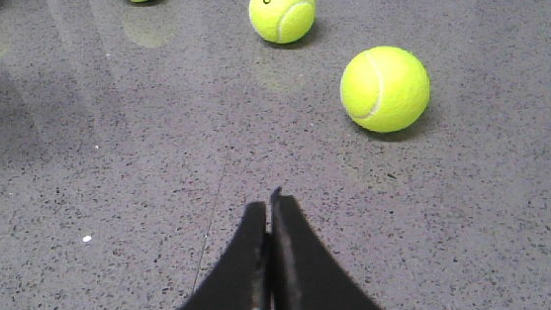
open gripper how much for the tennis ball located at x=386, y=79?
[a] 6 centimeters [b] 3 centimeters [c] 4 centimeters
[a]

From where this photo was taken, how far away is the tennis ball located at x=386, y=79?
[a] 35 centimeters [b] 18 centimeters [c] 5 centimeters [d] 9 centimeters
[a]

